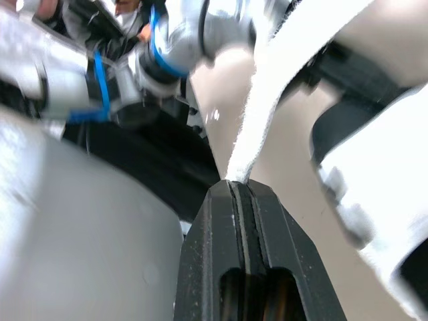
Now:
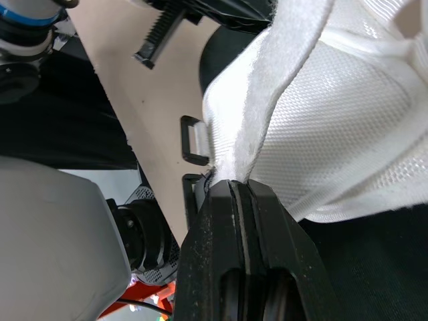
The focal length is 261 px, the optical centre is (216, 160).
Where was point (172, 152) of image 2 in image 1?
hidden
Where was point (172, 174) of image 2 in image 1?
hidden
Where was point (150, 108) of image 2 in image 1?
hidden
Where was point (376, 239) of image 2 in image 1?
out of view
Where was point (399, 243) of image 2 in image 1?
out of view
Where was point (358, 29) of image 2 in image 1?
out of view
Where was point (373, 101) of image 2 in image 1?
out of view
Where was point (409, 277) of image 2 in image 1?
out of view
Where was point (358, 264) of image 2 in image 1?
out of view
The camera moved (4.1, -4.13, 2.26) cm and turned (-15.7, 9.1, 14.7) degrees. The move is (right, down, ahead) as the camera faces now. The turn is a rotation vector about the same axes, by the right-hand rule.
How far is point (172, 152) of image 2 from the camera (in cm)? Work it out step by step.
Same point in image 1: hidden, so can't triangulate
Depth ~ 22.5 cm
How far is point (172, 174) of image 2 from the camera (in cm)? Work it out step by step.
Same point in image 1: hidden, so can't triangulate
Depth ~ 22.5 cm
